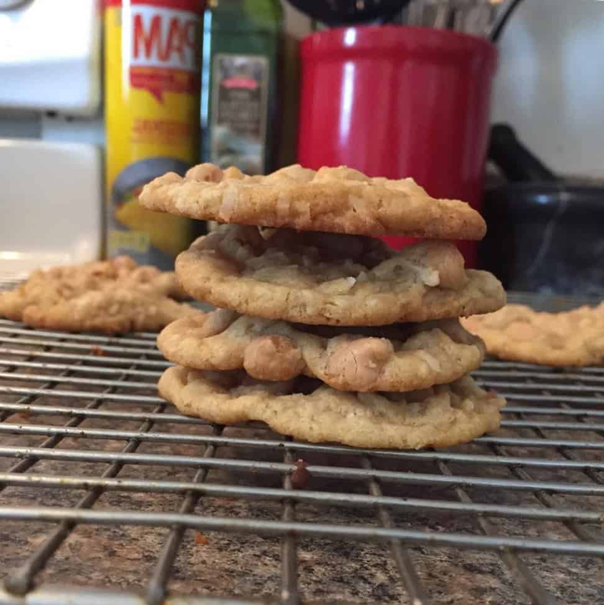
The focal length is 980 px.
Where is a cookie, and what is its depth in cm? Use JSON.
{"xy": [312, 201], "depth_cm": 20.7}
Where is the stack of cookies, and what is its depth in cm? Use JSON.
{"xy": [327, 308], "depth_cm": 21.2}
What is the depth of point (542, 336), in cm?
29.2
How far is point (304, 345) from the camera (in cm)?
21.9
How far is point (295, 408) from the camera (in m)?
0.214
